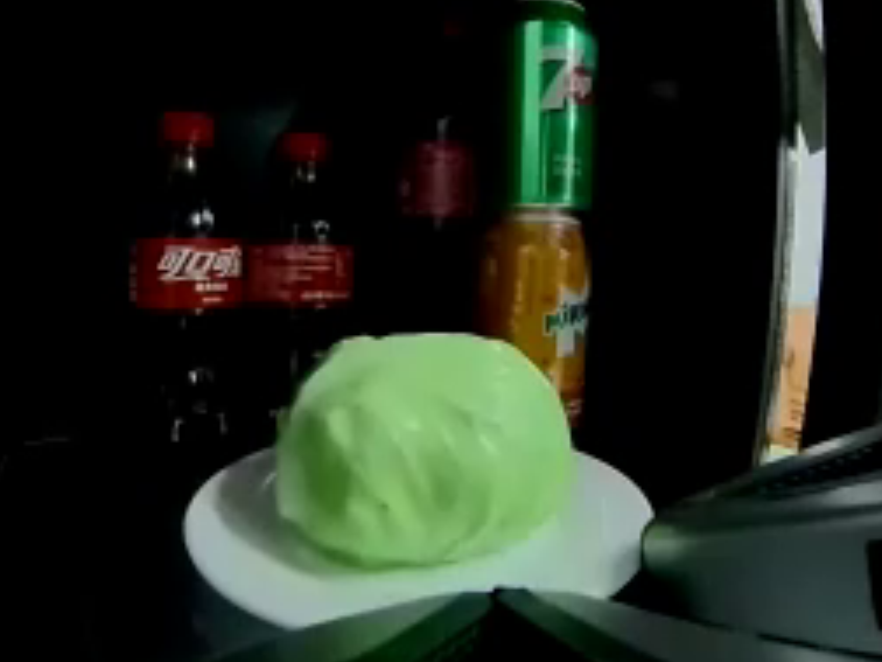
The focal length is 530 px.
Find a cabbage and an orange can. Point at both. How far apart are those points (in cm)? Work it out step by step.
Cabbage: at (421, 450), depth ≈ 13.9 cm
Orange can: at (537, 257), depth ≈ 25.2 cm
Offset in the image plane ≈ 7.8 cm
Depth offset = 25.2 - 13.9 = 11.3 cm
Straight-line distance = √(offset in the image plane² + depth offset²) = √(7.8² + 11.3²) = 13.7 cm
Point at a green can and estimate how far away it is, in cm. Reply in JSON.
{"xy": [554, 50], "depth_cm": 23.7}
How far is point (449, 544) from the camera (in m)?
0.136
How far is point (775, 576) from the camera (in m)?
0.103
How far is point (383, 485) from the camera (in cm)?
13.2
